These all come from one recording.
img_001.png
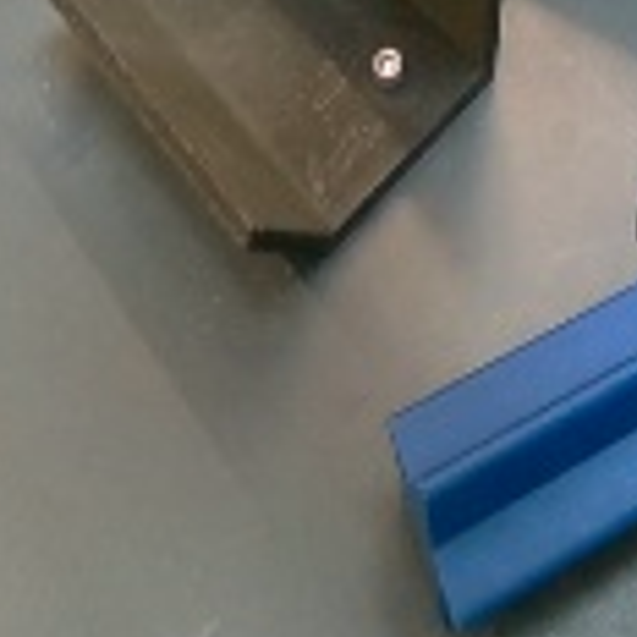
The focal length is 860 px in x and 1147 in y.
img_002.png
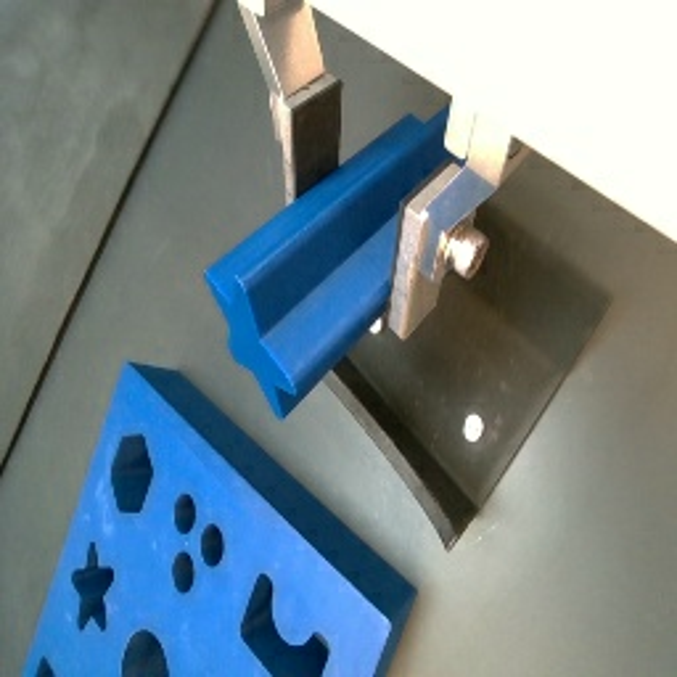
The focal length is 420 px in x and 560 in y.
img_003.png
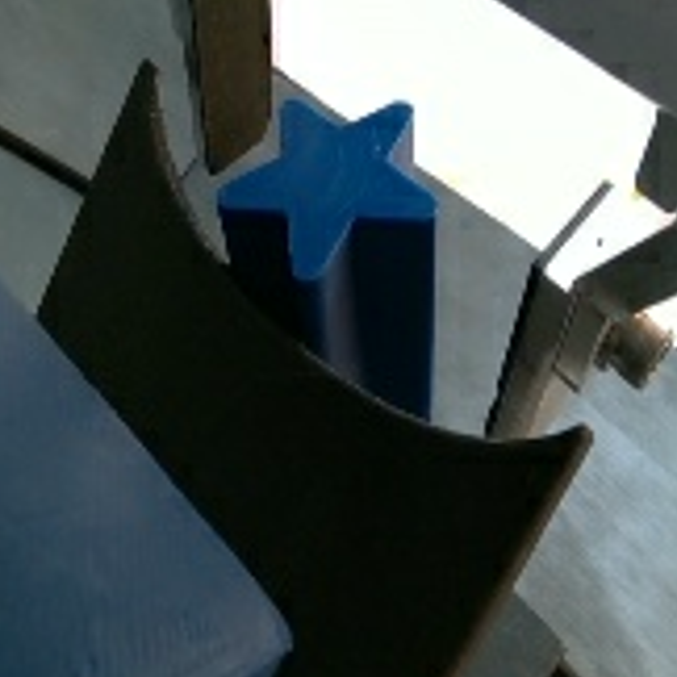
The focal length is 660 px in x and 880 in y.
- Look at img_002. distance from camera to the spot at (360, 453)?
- 265 mm
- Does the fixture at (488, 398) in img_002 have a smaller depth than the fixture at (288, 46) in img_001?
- yes
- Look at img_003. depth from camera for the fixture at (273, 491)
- 117 mm
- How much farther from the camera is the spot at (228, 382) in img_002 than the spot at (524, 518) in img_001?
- 111 mm
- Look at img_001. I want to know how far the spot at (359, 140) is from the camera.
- 279 mm
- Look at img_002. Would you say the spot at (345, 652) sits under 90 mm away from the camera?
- no
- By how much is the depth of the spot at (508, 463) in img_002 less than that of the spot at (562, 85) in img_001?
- 66 mm
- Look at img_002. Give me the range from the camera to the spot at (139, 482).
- 311 mm
